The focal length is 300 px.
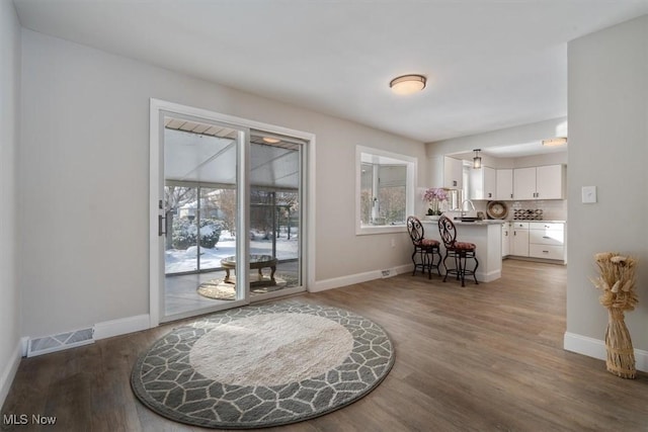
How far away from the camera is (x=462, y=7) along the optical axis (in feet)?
6.69

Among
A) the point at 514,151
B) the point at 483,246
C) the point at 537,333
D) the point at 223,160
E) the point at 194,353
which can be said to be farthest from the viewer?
the point at 514,151

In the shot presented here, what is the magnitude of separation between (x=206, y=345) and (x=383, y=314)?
71.1 inches

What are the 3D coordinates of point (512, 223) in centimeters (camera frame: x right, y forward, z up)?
(451, 707, -17)

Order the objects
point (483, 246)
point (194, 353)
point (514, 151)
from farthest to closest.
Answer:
point (514, 151) > point (483, 246) > point (194, 353)

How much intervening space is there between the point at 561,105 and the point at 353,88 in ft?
9.11

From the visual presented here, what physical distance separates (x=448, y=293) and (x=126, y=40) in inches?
176

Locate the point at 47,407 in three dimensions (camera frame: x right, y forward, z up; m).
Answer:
(-1.56, 1.66, -1.07)

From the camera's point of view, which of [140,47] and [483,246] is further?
[483,246]

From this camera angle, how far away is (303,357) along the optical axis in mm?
2213

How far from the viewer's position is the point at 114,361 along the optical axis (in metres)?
2.19

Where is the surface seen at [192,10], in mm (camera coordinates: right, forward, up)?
(-922, 2080, 1445)

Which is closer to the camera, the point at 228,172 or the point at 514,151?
the point at 228,172

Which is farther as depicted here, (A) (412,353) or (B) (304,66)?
(B) (304,66)

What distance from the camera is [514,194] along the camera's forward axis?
7.25 metres

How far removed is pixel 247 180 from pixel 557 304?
4.03 m

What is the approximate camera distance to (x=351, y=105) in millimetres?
3938

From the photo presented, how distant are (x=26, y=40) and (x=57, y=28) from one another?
25 cm

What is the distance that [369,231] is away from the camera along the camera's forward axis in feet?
15.9

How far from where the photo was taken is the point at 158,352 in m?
2.31

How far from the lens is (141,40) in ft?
8.06

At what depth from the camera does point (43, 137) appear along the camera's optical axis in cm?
235

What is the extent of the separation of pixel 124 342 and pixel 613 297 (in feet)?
12.2
